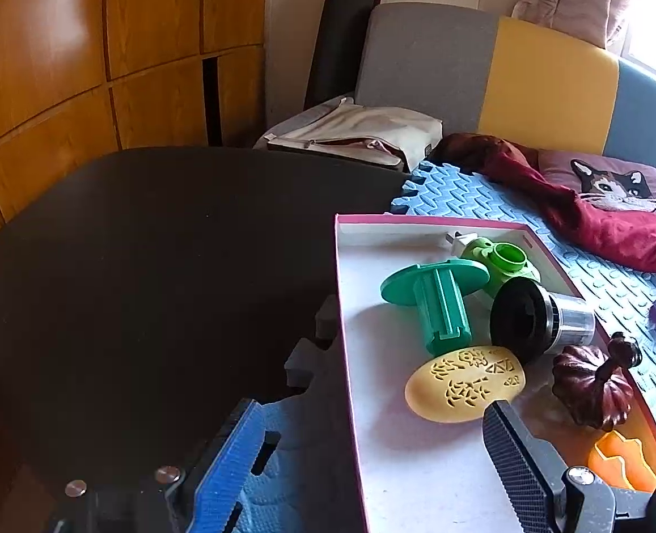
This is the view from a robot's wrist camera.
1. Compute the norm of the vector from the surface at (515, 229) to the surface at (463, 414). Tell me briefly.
Somewhere around 0.208 meters.
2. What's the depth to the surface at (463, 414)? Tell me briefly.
About 0.157 meters.
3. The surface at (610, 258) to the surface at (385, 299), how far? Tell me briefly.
Roughly 0.303 meters.
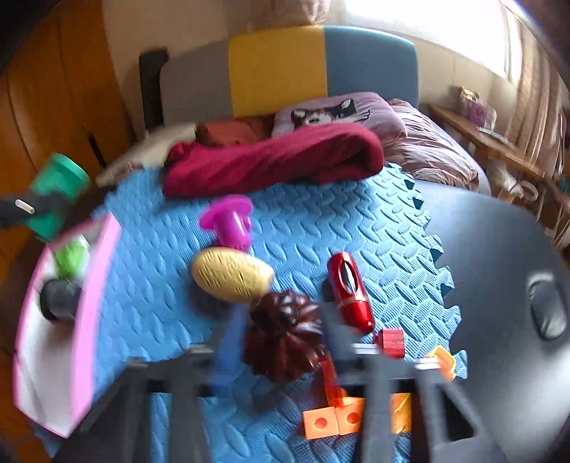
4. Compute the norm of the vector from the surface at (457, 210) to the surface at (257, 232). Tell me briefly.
Somewhere around 0.301 meters.
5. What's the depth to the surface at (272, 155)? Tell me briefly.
About 0.266 meters.
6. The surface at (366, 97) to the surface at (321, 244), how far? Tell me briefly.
Roughly 0.596 meters.
